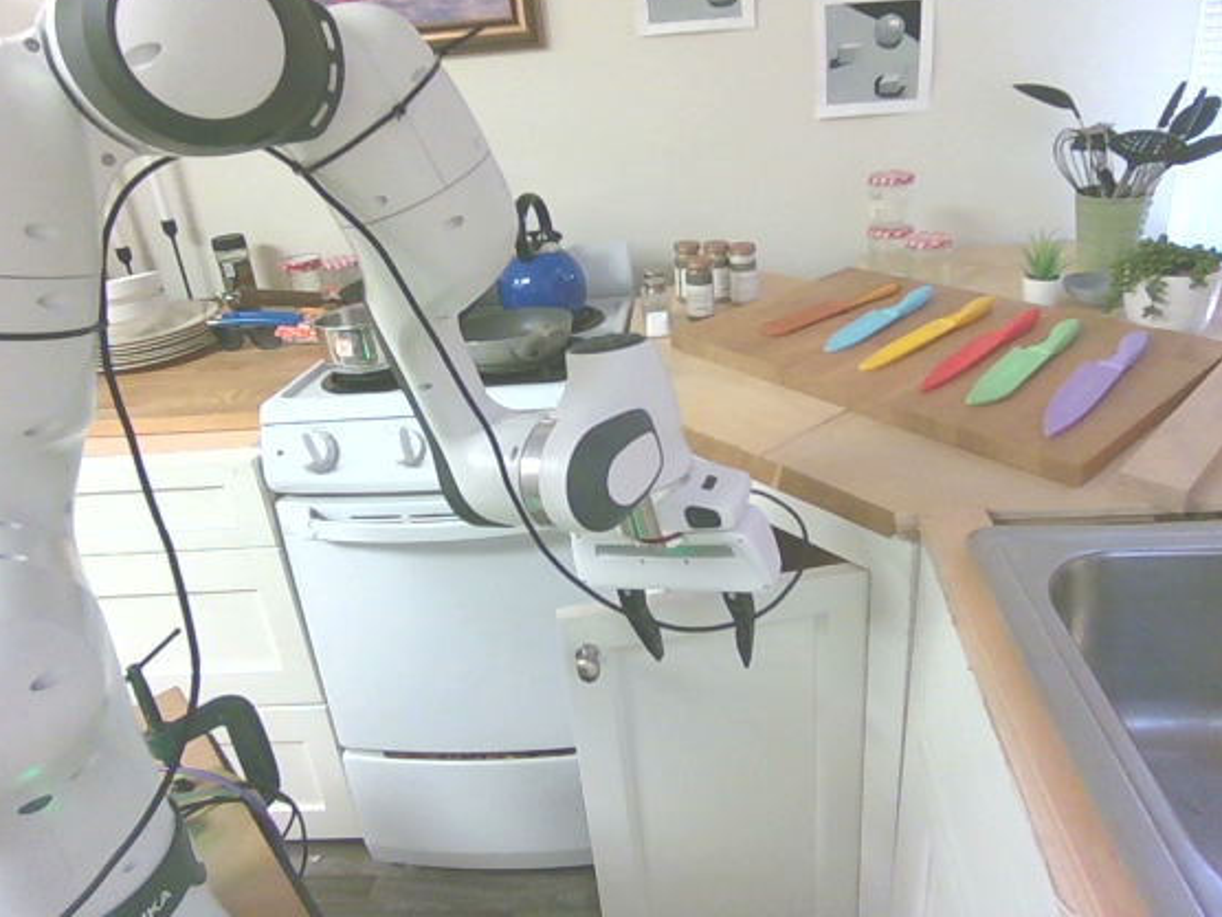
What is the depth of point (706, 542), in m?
0.775
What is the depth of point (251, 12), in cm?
39.6
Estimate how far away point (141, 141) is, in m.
0.438
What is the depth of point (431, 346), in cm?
65.2
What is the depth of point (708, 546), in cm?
77.6
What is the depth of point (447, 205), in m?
0.525
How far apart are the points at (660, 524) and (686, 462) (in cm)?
5.8
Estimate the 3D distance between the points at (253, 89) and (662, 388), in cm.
40.1
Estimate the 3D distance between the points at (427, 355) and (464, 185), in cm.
16.8
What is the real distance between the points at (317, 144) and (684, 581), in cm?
49.9
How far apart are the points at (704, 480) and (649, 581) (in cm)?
12.6
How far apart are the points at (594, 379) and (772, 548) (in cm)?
23.0
